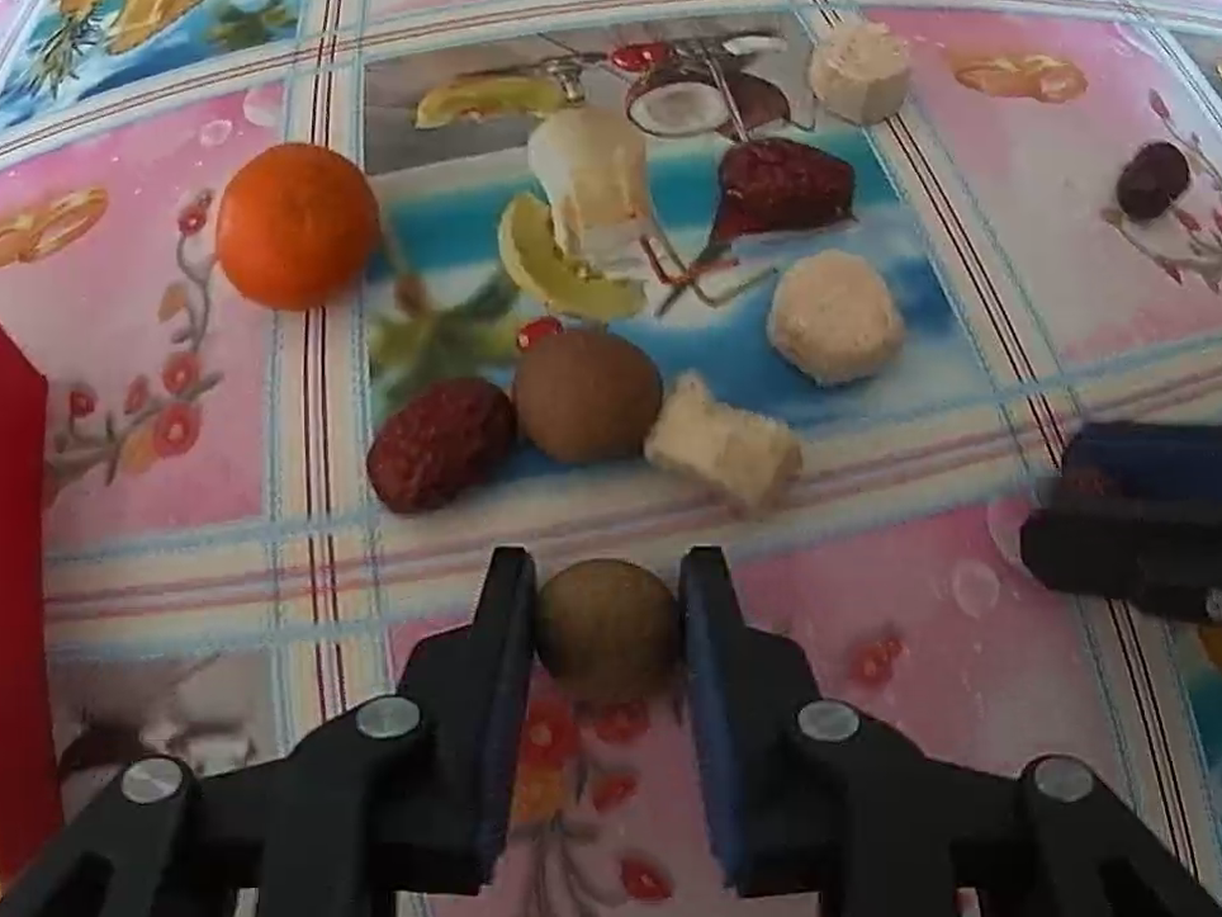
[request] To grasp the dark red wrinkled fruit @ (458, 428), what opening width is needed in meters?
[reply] 0.017
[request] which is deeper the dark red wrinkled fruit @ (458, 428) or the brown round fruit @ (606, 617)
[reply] dark red wrinkled fruit
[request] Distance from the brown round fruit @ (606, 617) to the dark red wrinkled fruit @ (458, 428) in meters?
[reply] 0.041
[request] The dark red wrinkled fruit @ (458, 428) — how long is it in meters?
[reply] 0.027
